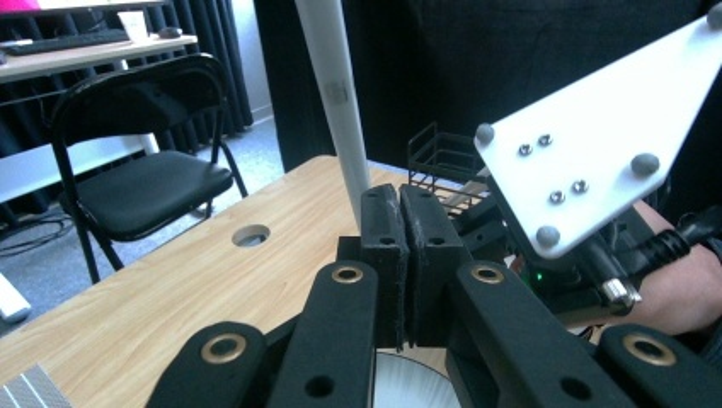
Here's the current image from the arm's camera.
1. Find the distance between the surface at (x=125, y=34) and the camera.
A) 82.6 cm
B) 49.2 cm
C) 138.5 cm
C
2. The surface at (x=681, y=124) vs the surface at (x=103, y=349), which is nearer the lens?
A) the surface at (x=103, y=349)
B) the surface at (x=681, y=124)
B
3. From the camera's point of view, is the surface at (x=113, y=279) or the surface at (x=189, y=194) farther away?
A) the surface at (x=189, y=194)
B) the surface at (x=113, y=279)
A
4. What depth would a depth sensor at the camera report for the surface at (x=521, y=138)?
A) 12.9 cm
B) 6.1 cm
A
